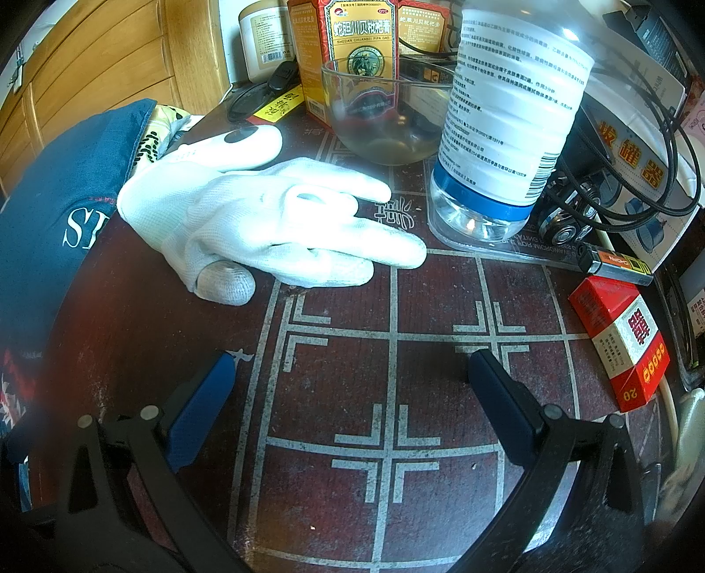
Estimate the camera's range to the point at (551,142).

3.5 in

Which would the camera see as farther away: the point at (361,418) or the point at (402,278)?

the point at (402,278)

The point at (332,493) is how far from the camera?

3.4 in

